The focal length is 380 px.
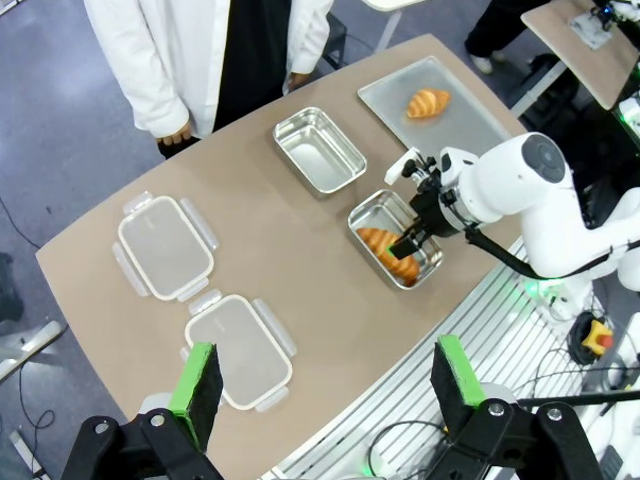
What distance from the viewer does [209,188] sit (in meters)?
0.740

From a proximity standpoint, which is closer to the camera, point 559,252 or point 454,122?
point 559,252

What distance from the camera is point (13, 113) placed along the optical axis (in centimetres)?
161.2

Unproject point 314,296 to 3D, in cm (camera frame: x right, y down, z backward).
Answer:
(-1.0, 10.6, -71.0)

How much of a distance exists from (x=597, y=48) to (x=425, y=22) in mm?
1255

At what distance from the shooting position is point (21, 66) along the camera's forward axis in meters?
1.705

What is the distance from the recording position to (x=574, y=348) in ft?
3.021

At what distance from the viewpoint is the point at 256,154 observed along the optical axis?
78.2 cm

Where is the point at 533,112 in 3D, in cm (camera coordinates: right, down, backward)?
(143.2, -86.5, -221.6)

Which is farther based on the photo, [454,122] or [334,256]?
[454,122]

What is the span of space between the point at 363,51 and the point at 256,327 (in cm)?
201.1

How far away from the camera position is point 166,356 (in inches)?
24.62

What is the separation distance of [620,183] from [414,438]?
2.488m

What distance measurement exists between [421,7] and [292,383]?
9.199 ft

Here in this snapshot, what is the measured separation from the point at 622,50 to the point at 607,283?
1.515 meters

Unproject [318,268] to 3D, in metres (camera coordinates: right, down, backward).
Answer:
(-0.002, 0.053, -0.730)

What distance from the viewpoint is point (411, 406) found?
0.809m

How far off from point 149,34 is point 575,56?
1855mm

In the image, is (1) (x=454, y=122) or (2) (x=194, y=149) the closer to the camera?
(2) (x=194, y=149)

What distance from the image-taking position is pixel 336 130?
78.1 centimetres

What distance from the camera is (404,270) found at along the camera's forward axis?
730mm

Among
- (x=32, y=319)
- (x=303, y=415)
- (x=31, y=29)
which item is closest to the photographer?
(x=303, y=415)

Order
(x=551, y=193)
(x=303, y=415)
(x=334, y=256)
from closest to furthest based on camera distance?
(x=551, y=193) → (x=303, y=415) → (x=334, y=256)
